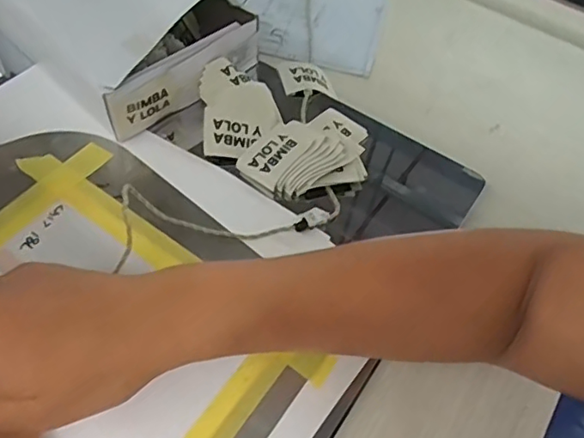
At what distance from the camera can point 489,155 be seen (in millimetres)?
507

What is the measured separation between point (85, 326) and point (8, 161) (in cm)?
22.9

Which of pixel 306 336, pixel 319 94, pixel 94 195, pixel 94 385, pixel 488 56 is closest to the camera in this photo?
pixel 94 385

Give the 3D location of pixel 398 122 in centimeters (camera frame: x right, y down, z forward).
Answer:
(9.7, -8.8, 50.9)

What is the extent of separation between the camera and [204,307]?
0.285 m

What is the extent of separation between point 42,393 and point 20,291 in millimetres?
51

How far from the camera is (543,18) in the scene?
0.626 m

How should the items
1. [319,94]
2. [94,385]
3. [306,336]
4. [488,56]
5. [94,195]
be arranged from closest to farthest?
[94,385] → [306,336] → [94,195] → [319,94] → [488,56]

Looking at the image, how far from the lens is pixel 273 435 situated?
13.45 inches

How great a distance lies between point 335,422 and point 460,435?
0.276ft

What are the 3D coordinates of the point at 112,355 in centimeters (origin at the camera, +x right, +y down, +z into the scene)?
(-8.5, 6.5, 26.6)

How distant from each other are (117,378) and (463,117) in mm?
389

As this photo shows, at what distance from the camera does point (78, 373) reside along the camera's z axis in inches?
10.24

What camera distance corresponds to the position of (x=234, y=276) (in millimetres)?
301

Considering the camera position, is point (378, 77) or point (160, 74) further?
point (378, 77)

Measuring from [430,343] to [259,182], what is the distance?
186mm

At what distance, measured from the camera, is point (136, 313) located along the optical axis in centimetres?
27.6

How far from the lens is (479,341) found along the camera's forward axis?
326mm

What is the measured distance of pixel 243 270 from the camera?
0.306 metres

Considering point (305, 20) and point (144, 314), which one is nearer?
point (144, 314)

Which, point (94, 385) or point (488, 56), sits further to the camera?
point (488, 56)

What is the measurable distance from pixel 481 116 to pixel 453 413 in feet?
0.925

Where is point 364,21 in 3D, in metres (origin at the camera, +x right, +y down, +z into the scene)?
(0.079, -0.215, 0.609)
